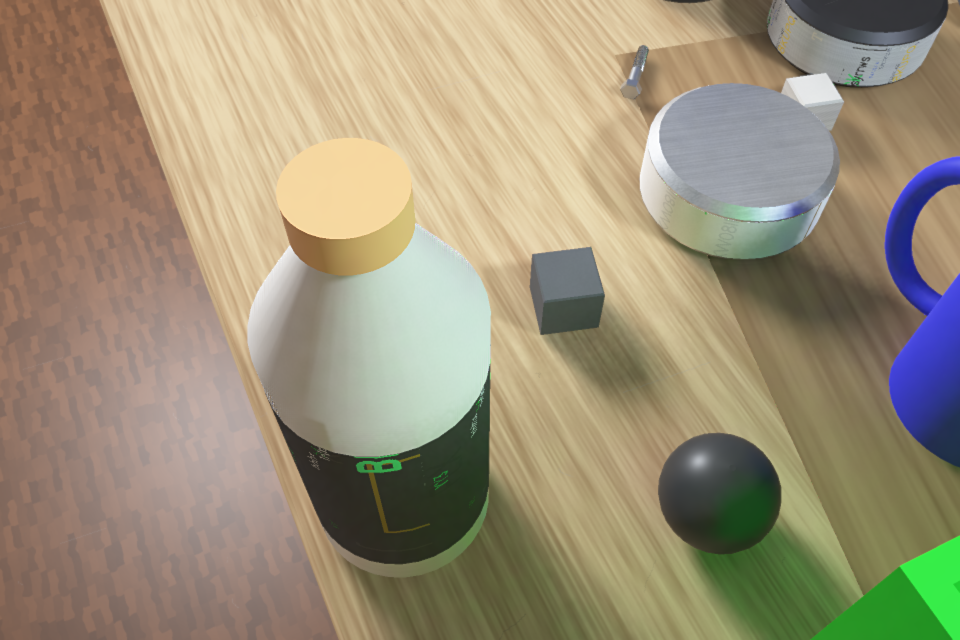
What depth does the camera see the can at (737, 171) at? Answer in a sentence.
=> The can at (737, 171) lies at roughly 15.1 in from the camera.
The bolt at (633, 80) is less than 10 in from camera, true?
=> no
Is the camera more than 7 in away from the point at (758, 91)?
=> yes
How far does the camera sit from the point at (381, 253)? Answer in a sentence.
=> The point at (381, 253) sits 7.7 in from the camera.
